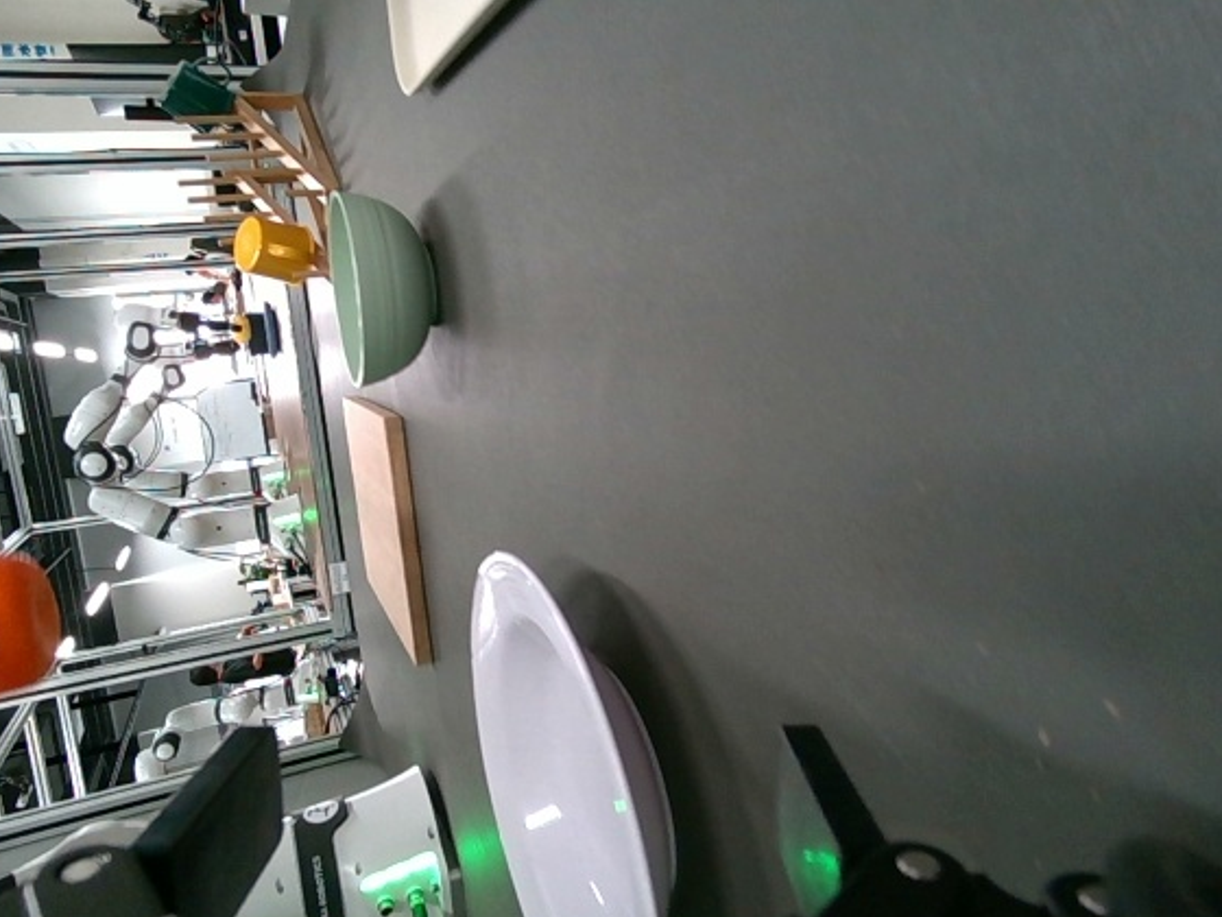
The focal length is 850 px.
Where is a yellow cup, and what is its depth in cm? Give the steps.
Position in the image: (278, 249)
Edges: (234, 240), (315, 258)
Span in pixels = sqrt((315 - 234)**2 + (258 - 240)**2) = 83 px
True span ~ 9.6 cm
Distance from the camera = focal length * true span / span in pixels = 850 * 9.6 / 83 = 98.3 cm
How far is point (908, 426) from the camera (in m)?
0.182
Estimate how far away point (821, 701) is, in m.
0.226
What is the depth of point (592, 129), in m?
0.307
